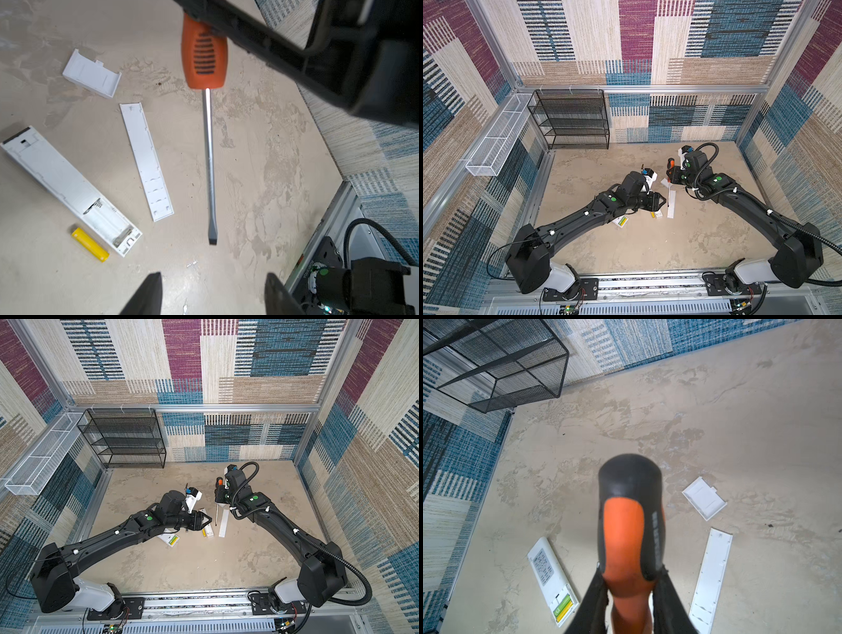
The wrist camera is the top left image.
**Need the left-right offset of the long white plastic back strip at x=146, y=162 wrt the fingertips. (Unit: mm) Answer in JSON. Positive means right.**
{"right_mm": -83}

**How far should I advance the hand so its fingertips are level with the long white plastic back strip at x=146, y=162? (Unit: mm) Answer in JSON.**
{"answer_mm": 193}

